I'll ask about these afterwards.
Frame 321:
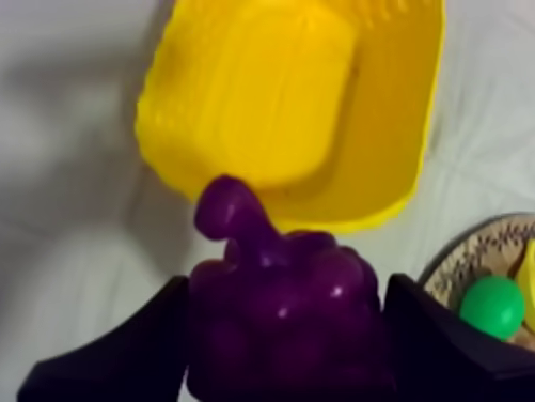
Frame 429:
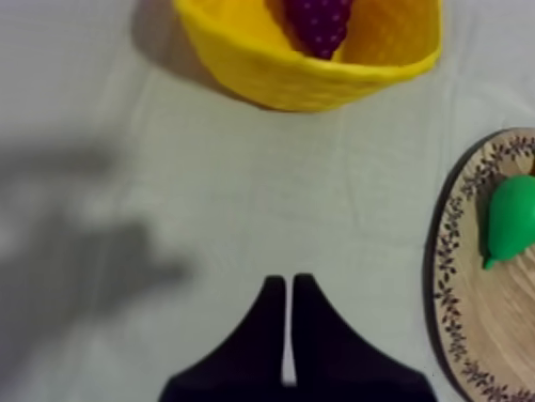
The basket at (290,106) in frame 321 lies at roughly 38 cm from the camera.
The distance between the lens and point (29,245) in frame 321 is 34 cm.
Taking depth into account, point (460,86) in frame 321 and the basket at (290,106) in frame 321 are 19 cm apart.
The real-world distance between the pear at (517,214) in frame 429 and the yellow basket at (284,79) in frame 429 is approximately 24 cm.
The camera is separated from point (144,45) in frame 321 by 36 cm.
